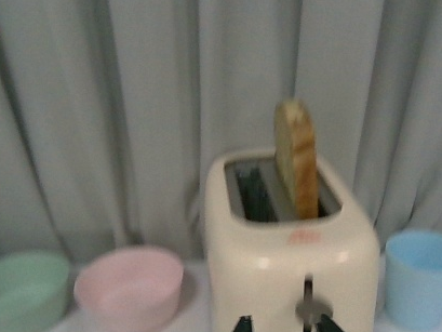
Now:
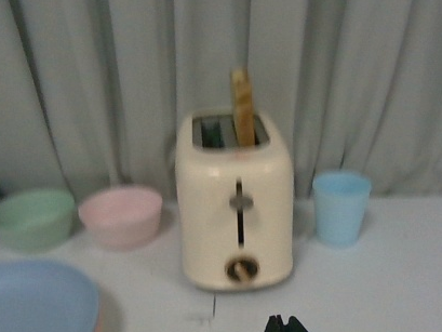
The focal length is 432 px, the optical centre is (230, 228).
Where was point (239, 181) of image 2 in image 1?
[308, 277]
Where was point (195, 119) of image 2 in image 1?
[226, 165]
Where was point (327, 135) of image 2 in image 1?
[396, 180]
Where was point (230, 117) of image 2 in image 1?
[273, 161]
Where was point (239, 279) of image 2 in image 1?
out of view
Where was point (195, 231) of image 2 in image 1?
out of view
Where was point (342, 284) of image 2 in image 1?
out of view
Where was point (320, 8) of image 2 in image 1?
[394, 16]
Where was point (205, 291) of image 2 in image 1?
out of view
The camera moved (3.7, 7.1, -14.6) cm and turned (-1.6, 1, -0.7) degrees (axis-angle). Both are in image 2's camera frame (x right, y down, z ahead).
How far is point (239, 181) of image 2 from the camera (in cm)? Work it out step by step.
Same point in image 1: (308, 277)
Lens distortion: small
Without the rotation = (308, 277) rotated by (1.6, -1, 0.7) degrees = (300, 266)
Shift in y = 266 - 181 = 85 px
Pixels from centre = 266 - 228 = 38 px
Depth = (focal length × move down - pixels from centre × move ahead) / shift = (432 × 7.1 - 38 × (-14.6)) / 85 = (3067.2 - (-554.8)) / 85 = 3622 / 85 = 42.6 cm
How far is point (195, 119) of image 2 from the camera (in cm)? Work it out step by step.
Same point in image 1: (226, 165)
Lens distortion: small
Without the rotation = (226, 165) rotated by (1.6, -1, 0.7) degrees = (219, 153)
Shift in y = 153 - 119 = 34 px
Pixels from centre = 153 - 228 = -75 px
Depth = (focal length × move down - pixels from centre × move ahead) / shift = (432 × 7.1 - (-75) × (-14.6)) / 34 = (3067.2 - 1095) / 34 = 1972.2 / 34 = 58.0 cm
